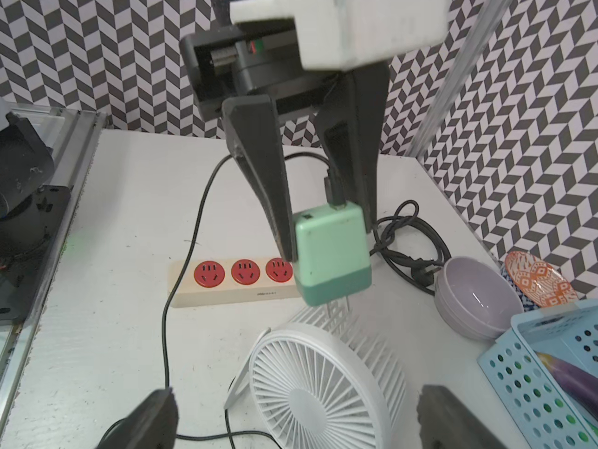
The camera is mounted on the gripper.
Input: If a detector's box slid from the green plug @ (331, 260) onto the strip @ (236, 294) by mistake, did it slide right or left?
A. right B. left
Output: B
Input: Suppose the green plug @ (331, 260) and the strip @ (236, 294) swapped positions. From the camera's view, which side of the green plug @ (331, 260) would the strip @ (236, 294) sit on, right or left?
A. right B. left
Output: A
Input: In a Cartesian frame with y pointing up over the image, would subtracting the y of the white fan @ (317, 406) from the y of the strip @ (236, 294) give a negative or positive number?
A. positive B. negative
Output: A
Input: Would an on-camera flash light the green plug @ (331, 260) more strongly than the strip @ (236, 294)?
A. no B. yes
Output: B
